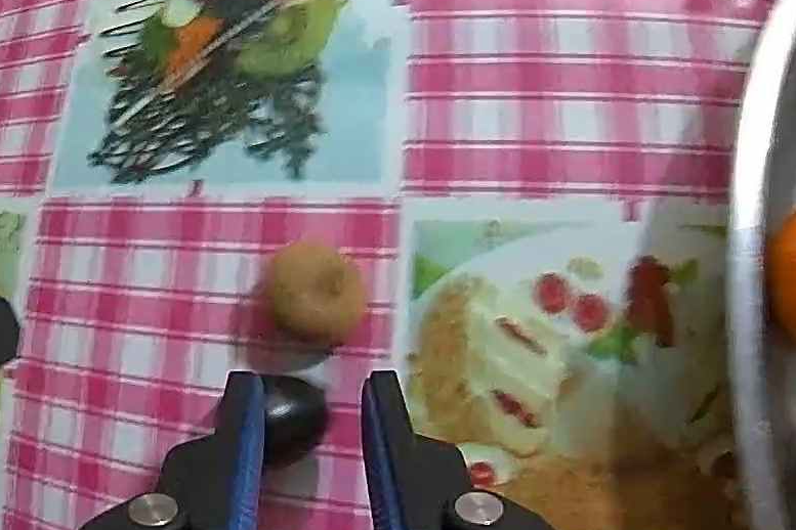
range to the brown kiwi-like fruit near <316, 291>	0.15 m
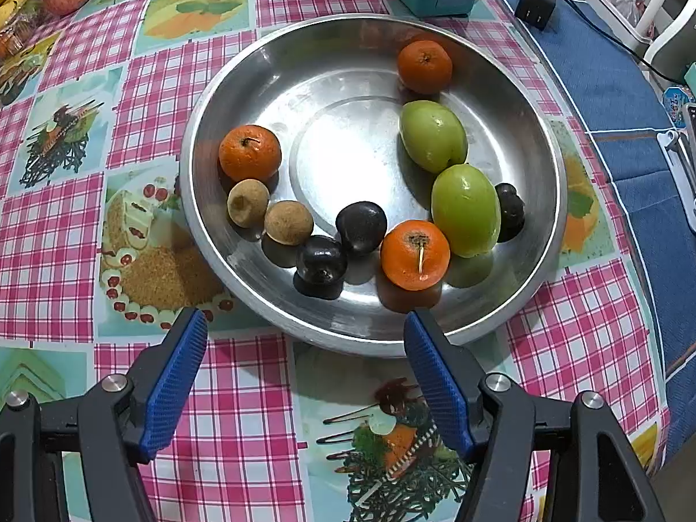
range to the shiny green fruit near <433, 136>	0.19 m
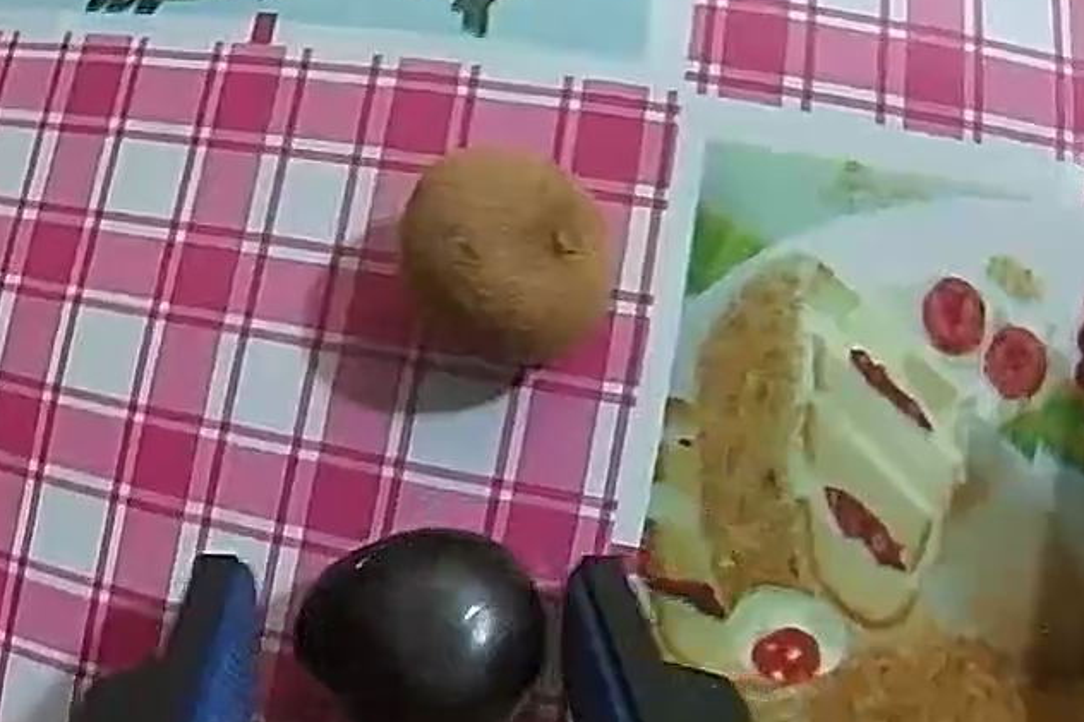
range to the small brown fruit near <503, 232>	0.12 m
